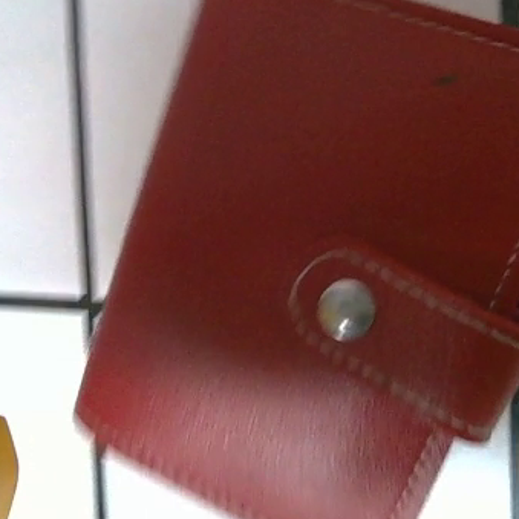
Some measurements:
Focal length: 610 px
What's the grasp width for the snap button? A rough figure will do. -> 1 cm
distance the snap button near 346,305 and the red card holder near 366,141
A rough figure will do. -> 3 cm
